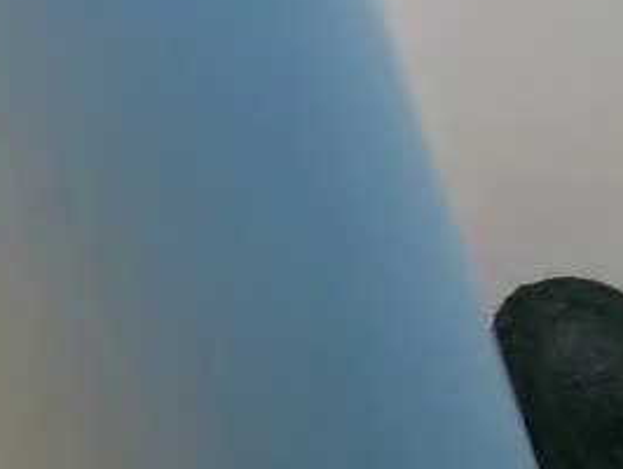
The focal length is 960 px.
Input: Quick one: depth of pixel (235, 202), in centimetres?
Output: about 6.5 centimetres
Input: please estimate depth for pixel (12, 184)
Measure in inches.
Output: about 2.5 inches
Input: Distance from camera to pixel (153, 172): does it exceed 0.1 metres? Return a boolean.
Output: false
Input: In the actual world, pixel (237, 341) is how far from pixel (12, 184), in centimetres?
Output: about 1.8 centimetres
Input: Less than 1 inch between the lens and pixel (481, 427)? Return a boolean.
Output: false
